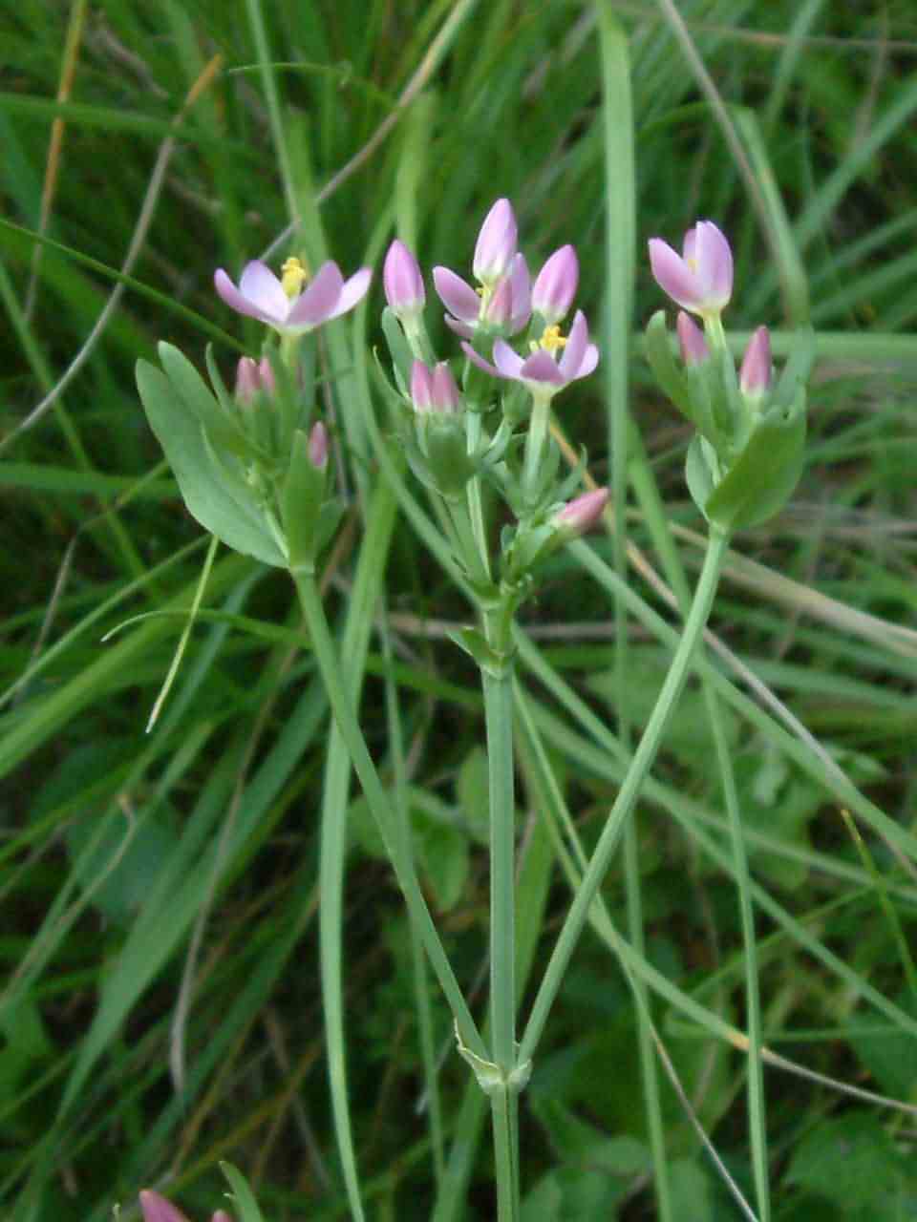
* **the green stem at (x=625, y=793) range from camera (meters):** 0.145
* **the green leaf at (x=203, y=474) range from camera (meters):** 0.157
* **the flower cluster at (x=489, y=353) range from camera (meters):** 0.158
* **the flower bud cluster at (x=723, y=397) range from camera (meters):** 0.152
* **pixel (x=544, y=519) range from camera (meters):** 0.151
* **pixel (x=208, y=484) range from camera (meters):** 0.156
